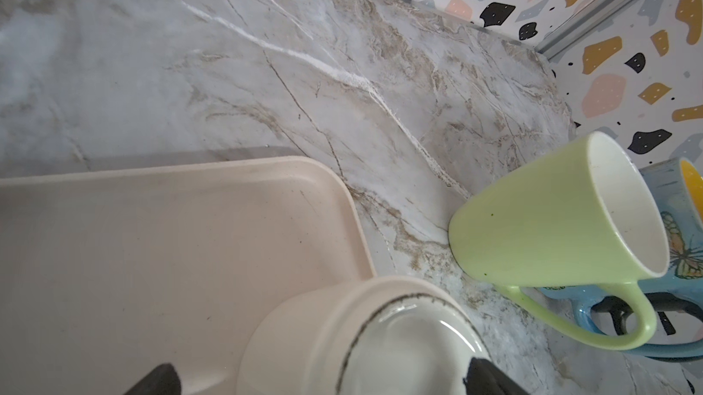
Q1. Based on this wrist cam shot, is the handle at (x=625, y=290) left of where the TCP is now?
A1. No.

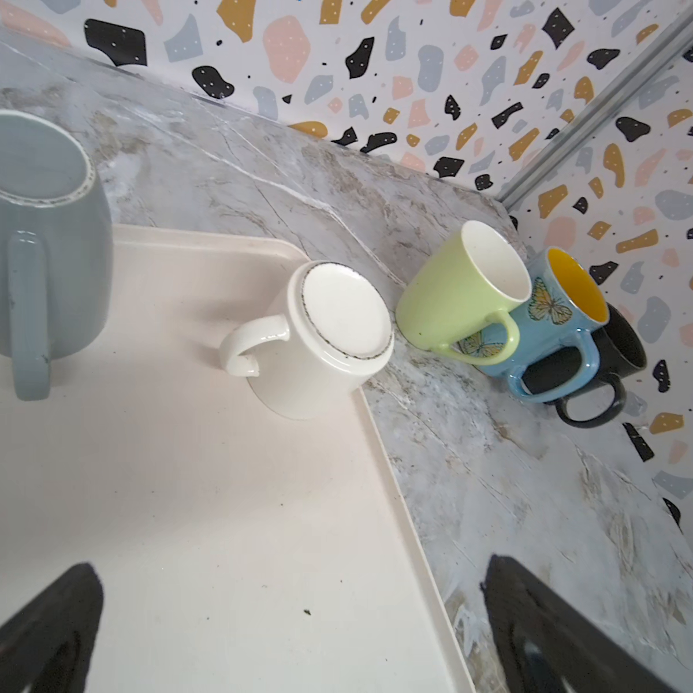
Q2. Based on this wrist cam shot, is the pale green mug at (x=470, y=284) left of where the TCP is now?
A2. No.

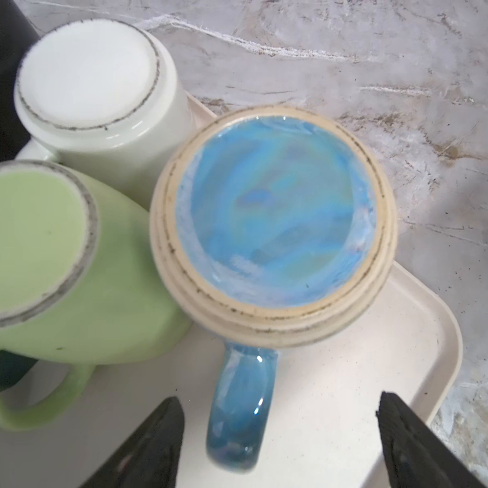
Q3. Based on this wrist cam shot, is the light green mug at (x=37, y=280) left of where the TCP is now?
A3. Yes.

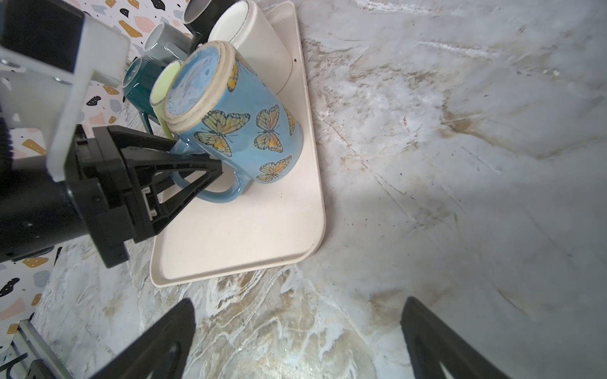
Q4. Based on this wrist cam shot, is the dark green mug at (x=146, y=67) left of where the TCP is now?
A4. Yes.

